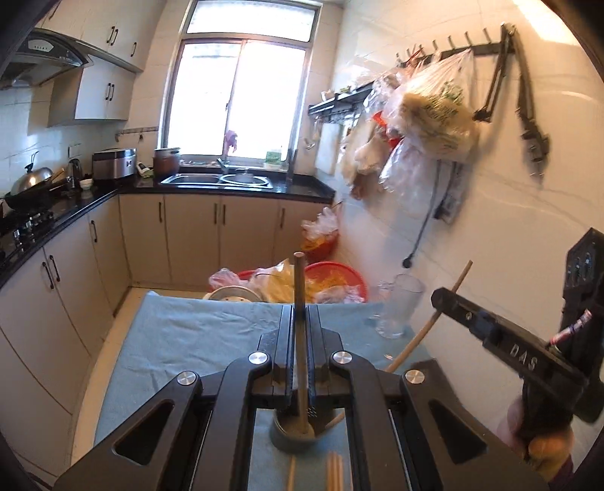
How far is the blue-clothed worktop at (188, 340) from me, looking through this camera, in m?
0.42

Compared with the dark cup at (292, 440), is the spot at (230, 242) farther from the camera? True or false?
True.

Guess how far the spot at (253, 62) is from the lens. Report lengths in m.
1.43

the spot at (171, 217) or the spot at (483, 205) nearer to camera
spot at (483, 205)

